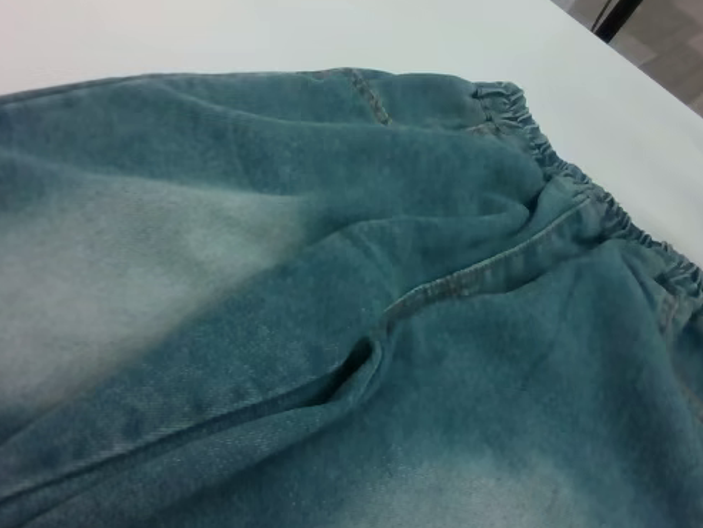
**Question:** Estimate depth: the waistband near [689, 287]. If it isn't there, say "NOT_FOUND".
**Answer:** 49.8 cm

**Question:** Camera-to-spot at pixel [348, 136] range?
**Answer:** 42.9 cm

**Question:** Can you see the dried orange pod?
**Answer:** no

